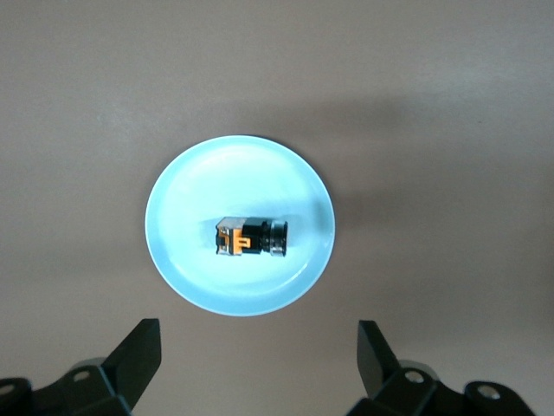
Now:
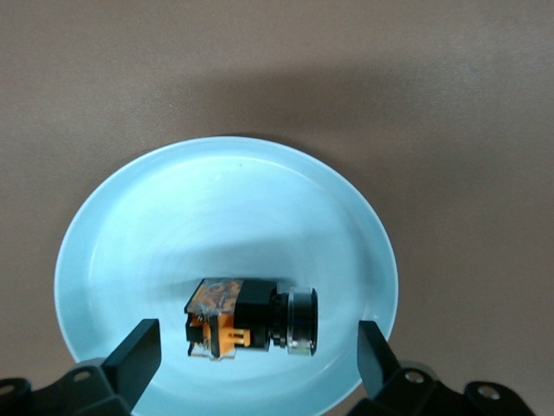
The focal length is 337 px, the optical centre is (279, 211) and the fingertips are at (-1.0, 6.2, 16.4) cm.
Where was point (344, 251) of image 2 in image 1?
[306, 205]
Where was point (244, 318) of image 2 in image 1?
[247, 232]
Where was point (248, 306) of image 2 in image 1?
[249, 226]
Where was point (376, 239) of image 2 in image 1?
[325, 201]
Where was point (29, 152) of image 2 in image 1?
[135, 141]
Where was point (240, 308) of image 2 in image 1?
[245, 228]
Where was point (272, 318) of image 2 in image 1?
[262, 233]
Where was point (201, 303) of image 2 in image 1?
[224, 224]
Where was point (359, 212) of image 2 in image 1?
[316, 185]
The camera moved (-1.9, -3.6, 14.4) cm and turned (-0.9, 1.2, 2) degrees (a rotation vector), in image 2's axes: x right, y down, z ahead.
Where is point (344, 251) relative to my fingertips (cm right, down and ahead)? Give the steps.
Match in image 1: (306, 205)
Lens distortion: small
Corrected for the turn = (306, 205) rotated by (0.9, -1.2, -2) degrees = (299, 199)
Parallax in y = 199 - 251 = -52 px
Pixels from centre = 199 - 211 = -12 px
Depth = (focal length × move down - pixels from centre × move ahead) / parallax = (337 × (-3.6) - (-12) × 14.4) / (-52) = (-1213.2 - (-172.8)) / (-52) = -1040.4 / (-52) = 20.0 cm
Right of the camera = (x - centre x) × depth / focal length = (344 - 279) × 20.0 / 337 = 3.9 cm
Down from the camera = (y - centre y) × depth / focal length = (251 - 211) × 20.0 / 337 = 2.4 cm
From the fingertips = (right, down, depth) - fingertips = (3.9, 2.4, 20.0) - (-1.0, 6.2, 16.4) = (4.9, -3.8, 3.6) cm
Is that point where the fingertips would close? no
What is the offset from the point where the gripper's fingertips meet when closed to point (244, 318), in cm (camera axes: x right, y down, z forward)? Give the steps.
Match in image 1: (247, 232)
Lens distortion: small
Corrected for the turn = (247, 232) rotated by (0.9, -1.2, -2) degrees = (241, 228)
Parallax in y = 228 - 318 = -90 px
Pixels from centre = 228 - 211 = 17 px
Depth = (focal length × move down - pixels from centre × move ahead) / parallax = (337 × (-3.6) - 17 × 14.4) / (-90) = (-1213.2 - 244.8) / (-90) = -1458 / (-90) = 16.2 cm
Right of the camera = (x - centre x) × depth / focal length = (244 - 279) × 16.2 / 337 = -1.7 cm
Down from the camera = (y - centre y) × depth / focal length = (318 - 211) × 16.2 / 337 = 5.1 cm
From the fingertips = (right, down, depth) - fingertips = (-1.7, 5.1, 16.2) - (-1.0, 6.2, 16.4) = (-0.7, -1.1, -0.2) cm
Is that point where the fingertips would close? maybe
